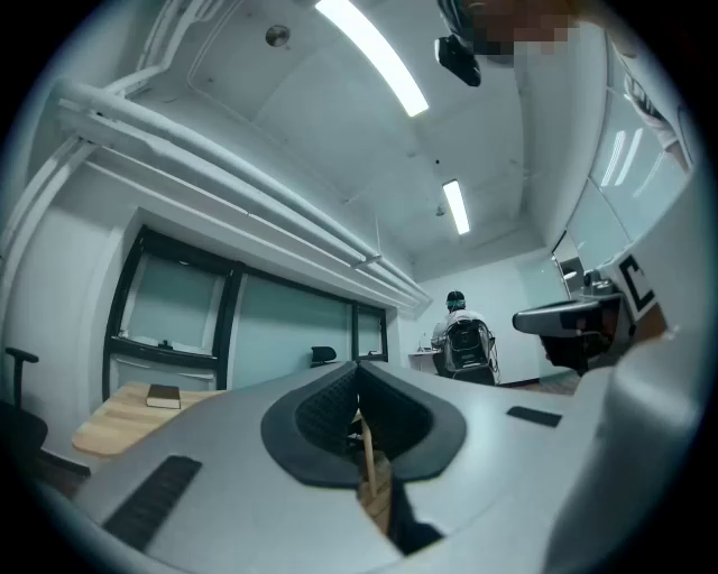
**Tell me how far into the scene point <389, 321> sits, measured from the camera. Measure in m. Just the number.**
3.11

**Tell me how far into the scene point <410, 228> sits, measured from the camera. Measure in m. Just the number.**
3.22

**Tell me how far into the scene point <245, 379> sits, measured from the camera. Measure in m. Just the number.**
1.22

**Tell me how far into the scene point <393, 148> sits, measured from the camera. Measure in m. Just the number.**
1.74

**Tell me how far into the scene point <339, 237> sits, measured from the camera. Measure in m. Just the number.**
1.43

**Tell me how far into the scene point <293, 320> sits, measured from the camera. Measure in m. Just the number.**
1.78

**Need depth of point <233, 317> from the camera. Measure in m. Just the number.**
1.30

